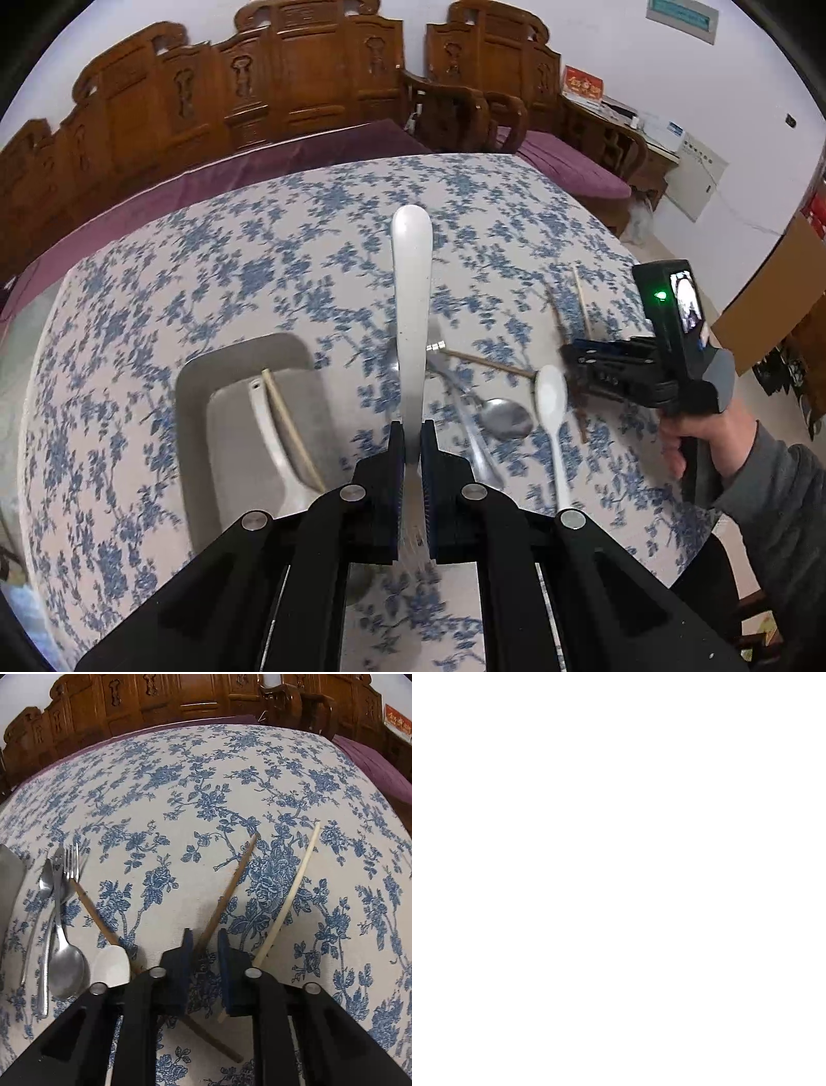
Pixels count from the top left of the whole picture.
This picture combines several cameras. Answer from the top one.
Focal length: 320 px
The white-handled utensil @ (411, 290) lies at roughly 7.6 centimetres from the camera.
From the lens, the grey tray @ (243, 357) is about 24.7 centimetres away.
From the lens, the point at (355, 365) is about 29.4 centimetres away.
The direct distance between the pale chopstick @ (290, 425) and the grey tray @ (243, 357) works out to 7.1 centimetres.
Looking through the camera, the pale chopstick @ (290, 425) is about 25.0 centimetres away.
In this image, the depth of the blue-flowered tablecloth @ (258, 270) is roughly 35.5 centimetres.
